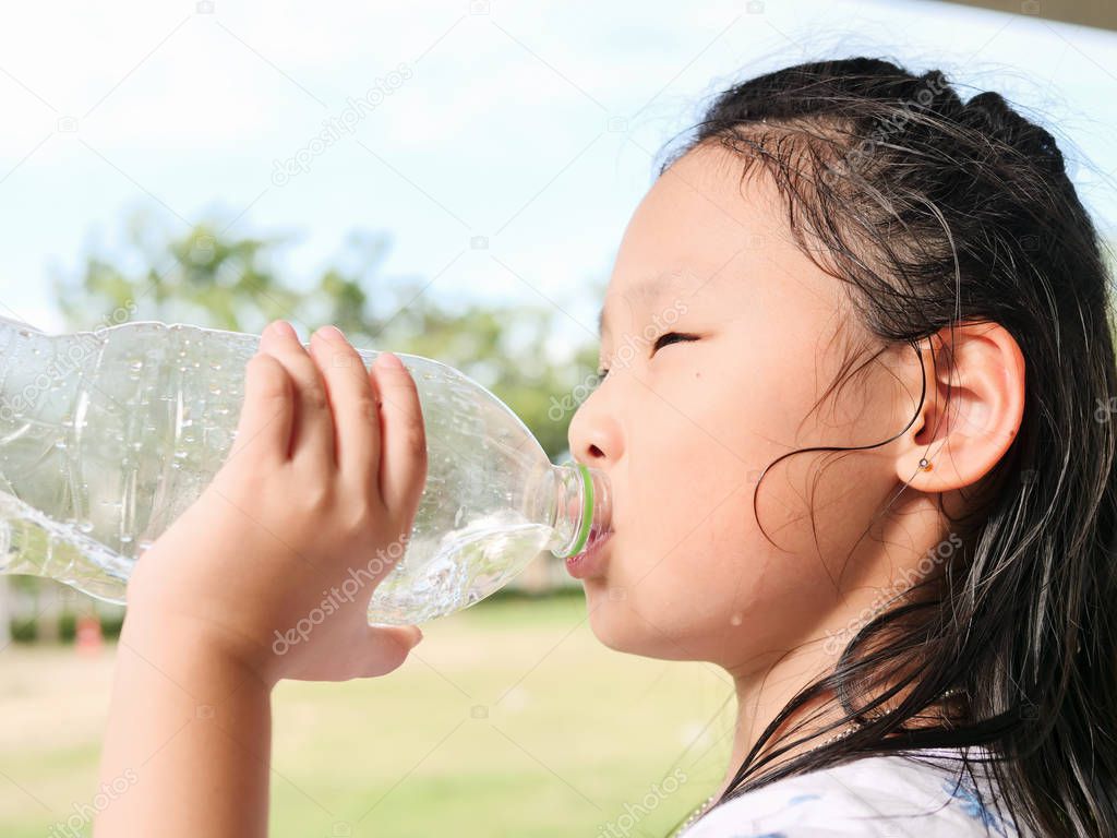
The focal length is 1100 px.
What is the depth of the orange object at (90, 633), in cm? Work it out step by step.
Opposite edges: (89, 615), (89, 652)
True span ≈ 26.4 cm
Span in the image = 652 - 615 = 37 px
Depth = focal length × true span / span in the image = 1100 × 26.4 / 37 = 784.9 cm
